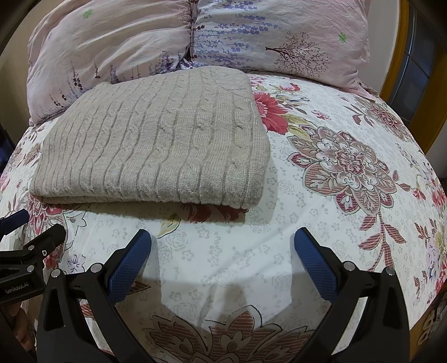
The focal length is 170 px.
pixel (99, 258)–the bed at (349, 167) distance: 25 cm.
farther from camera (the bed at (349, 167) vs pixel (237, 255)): The bed at (349, 167).
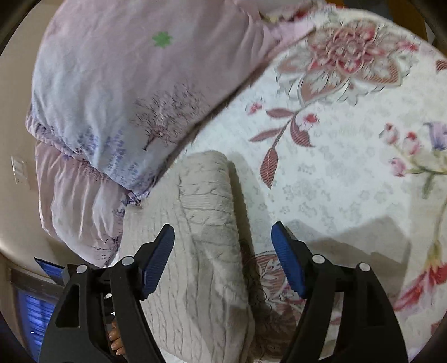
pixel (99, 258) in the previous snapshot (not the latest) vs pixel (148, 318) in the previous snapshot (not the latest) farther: Pixel (99, 258) in the previous snapshot (not the latest).
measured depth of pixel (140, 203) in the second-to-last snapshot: 13 cm.
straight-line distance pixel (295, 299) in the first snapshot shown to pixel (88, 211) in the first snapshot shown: 18 cm.
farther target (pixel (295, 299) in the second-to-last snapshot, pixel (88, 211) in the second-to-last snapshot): Pixel (88, 211) in the second-to-last snapshot.
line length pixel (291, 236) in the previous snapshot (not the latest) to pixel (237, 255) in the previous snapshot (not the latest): 4 cm.
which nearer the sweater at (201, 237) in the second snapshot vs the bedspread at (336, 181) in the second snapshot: The bedspread.
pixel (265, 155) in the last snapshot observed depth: 16 cm.
